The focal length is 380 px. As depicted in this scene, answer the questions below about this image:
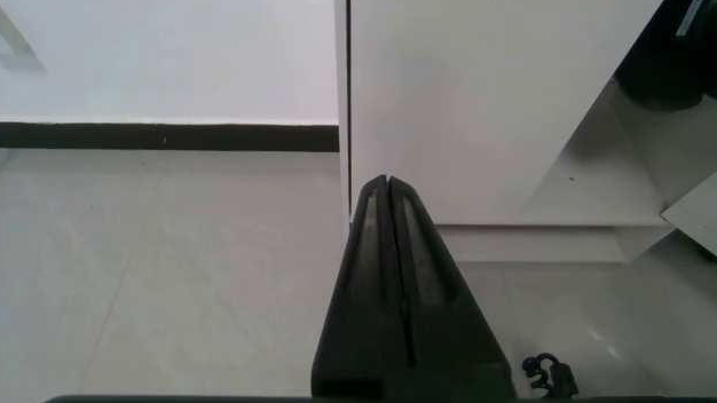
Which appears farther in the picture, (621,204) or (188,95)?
(188,95)

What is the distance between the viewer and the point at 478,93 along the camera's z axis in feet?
1.026

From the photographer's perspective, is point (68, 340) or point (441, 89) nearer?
point (441, 89)

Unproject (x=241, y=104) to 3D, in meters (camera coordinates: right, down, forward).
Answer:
(-0.192, -0.158, 0.606)

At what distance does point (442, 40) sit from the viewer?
27.5 cm

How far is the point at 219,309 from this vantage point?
523 millimetres

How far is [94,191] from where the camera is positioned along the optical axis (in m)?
0.624

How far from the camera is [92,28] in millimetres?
506

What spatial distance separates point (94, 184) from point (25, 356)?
27.7cm

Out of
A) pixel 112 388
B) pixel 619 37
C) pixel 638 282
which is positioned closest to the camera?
pixel 619 37

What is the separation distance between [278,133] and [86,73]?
29.8cm

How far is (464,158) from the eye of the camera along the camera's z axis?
14.89 inches

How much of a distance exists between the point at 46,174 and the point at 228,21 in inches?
17.39

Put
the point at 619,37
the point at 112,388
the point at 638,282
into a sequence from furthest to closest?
the point at 638,282, the point at 112,388, the point at 619,37

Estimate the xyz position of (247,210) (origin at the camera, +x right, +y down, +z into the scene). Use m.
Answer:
(-0.183, 0.014, 0.614)

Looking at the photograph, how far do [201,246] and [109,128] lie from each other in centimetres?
27.4

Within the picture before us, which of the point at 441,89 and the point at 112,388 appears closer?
the point at 441,89

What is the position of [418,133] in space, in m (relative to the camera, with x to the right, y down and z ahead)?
(0.056, -0.064, 0.350)

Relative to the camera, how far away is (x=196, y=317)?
0.515m

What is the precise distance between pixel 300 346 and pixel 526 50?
0.429 meters

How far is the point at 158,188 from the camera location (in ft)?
2.069

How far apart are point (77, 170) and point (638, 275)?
3.102ft

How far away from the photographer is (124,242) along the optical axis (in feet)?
1.887
